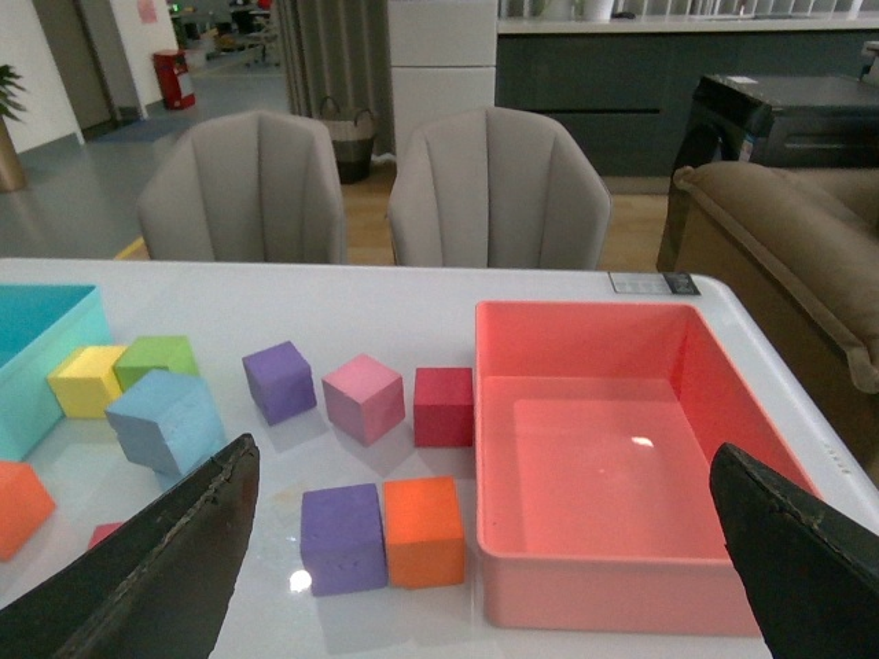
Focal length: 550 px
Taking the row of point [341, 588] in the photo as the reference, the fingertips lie above it.
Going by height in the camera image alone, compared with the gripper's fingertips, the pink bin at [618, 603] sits lower.
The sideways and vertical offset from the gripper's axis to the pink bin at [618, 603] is 11.7 centimeters right and 28.4 centimeters down.
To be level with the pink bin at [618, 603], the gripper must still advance 16.0 centimeters.
